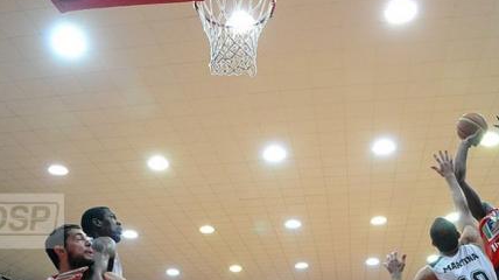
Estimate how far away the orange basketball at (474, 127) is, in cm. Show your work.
Edges: (456, 126), (487, 126)
True size ≈ 25.8 cm
Apparent size = 487 − 456 = 31 px
Focal length ≈ 570 px
Distance = focal length × true size / apparent size = 570 × 25.8 / 31 = 474.4 cm
